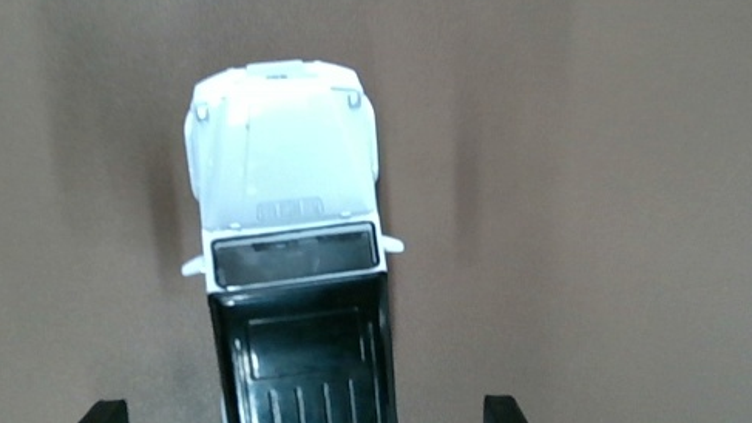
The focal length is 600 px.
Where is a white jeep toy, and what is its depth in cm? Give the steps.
Location: (292, 269)
Endpoints: (210, 312), (387, 281)
Span in the image = sqrt((387 - 210)^2 + (312 - 281)^2) = 180 px
Physical span: about 4.3 cm
Depth = focal length * physical span / span in the image = 600 * 4.3 / 180 = 14.3 cm
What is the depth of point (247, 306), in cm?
14.2
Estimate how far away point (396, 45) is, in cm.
18.2
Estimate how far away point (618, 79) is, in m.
0.19
